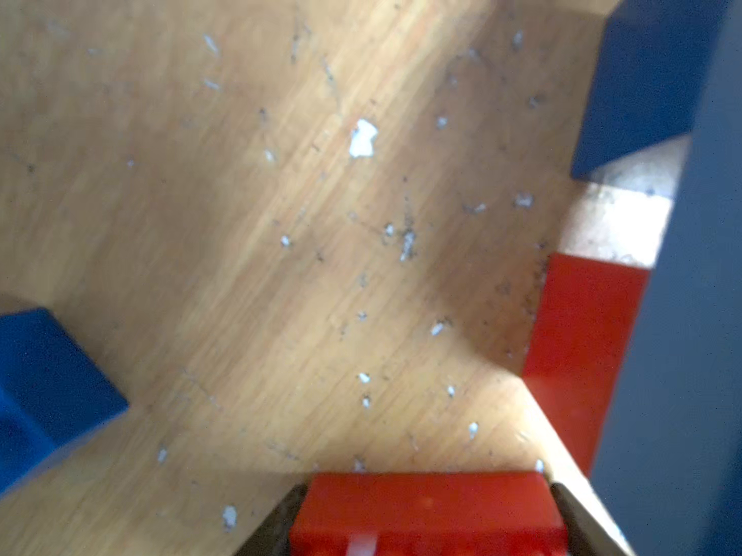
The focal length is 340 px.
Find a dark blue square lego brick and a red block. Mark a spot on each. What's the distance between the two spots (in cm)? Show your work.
Dark blue square lego brick: pixel (19, 395), depth ≈ 7.1 cm
Red block: pixel (407, 540), depth ≈ 7.5 cm
Offset across the image ≈ 8.7 cm
Depth offset = 7.5 - 7.1 = 0.4 cm
Straight-line distance = √(offset across the image² + depth offset²) = √(8.7² + 0.4²) = 8.7 cm
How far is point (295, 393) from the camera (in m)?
0.089
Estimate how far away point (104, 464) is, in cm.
9.2
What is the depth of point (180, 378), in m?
0.087
